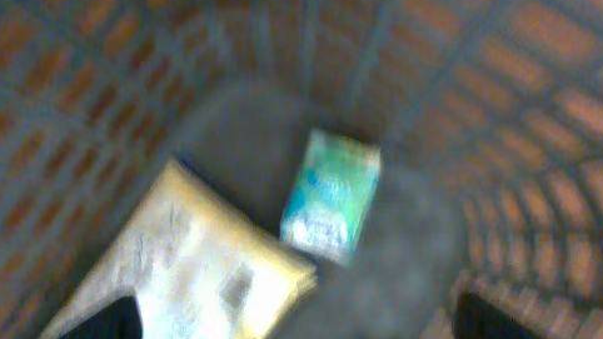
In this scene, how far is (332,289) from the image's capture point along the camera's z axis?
295 mm

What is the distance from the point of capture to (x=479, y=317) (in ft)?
0.27

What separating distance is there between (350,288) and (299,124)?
12.6 cm

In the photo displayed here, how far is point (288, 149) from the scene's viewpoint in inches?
12.02

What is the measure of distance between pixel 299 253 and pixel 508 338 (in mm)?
232

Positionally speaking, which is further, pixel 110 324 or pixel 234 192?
pixel 234 192

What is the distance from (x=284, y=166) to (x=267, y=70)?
72 millimetres

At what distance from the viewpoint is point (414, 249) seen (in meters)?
0.29

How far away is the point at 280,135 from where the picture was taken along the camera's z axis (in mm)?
305

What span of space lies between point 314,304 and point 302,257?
0.04 metres

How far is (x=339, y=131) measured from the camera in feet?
1.00

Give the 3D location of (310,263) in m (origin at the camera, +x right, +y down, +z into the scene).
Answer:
(0.007, 0.069, 0.298)

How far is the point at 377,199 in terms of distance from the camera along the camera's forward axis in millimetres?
302

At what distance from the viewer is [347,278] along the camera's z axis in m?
0.30

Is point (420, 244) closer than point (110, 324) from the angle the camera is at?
No

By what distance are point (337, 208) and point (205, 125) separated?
116mm

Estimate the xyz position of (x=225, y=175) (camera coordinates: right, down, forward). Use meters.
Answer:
(-0.057, 0.005, 0.306)

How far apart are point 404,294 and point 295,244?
3.37 inches

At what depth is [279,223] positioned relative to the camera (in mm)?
301

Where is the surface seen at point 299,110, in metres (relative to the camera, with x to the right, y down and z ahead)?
(-0.001, -0.044, 0.307)
